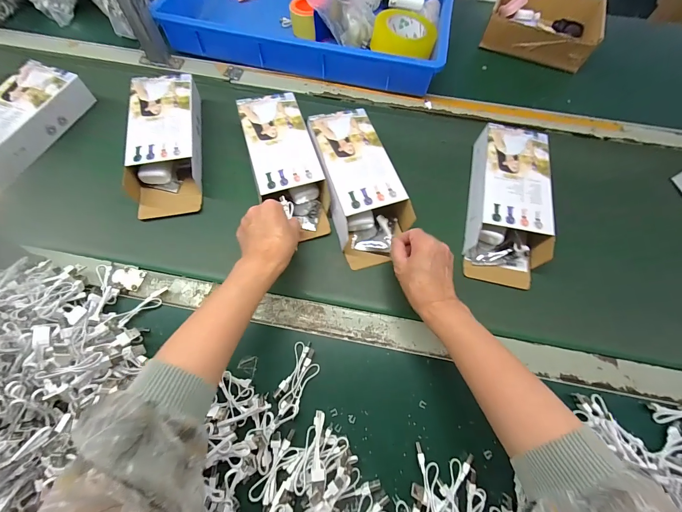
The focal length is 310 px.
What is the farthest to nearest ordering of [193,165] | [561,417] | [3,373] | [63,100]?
[63,100]
[193,165]
[3,373]
[561,417]

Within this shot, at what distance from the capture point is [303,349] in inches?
15.49

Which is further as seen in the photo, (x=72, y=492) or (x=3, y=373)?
(x=3, y=373)

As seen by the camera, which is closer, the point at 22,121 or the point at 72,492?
the point at 72,492

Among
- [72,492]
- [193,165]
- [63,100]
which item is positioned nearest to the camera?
[72,492]

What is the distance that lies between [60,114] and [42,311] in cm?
38.0

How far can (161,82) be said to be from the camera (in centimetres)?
52.6

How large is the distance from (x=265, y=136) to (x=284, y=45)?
211 millimetres

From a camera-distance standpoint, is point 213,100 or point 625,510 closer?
point 625,510

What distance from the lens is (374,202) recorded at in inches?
17.59

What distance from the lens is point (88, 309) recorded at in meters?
0.381

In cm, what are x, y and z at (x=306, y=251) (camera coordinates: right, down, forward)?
(-5.2, -0.7, 47.2)

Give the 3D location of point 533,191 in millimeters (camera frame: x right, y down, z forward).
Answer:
(282, -94, 455)

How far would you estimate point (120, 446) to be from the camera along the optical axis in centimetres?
21.3

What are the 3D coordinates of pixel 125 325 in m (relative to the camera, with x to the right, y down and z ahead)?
(-0.273, 0.089, 0.394)

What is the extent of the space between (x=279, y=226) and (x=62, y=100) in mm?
487

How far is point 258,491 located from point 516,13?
985 millimetres

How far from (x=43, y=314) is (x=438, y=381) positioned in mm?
475

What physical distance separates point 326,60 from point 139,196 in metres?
0.400

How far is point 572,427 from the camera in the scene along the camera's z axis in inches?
9.81

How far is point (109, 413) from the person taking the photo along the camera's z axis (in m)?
0.224

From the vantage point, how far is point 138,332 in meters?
0.381

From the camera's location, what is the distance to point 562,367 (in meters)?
0.399
